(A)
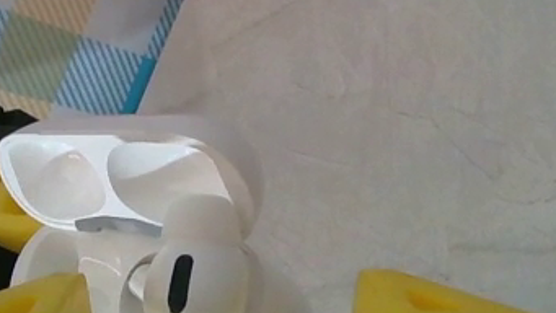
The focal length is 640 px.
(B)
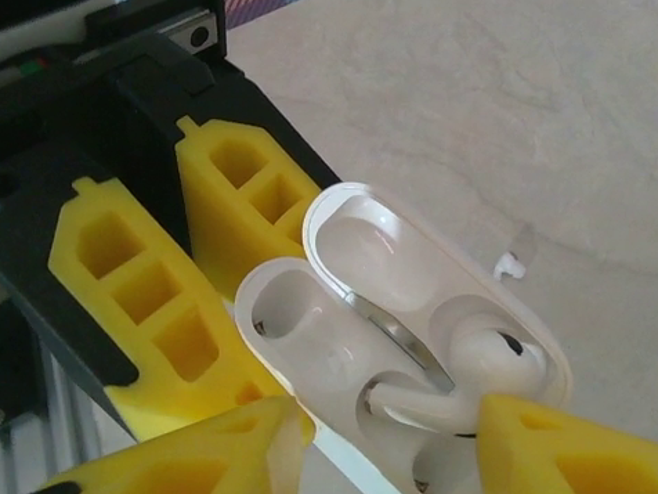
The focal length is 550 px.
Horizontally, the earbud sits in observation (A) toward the left.
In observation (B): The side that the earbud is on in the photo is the right.
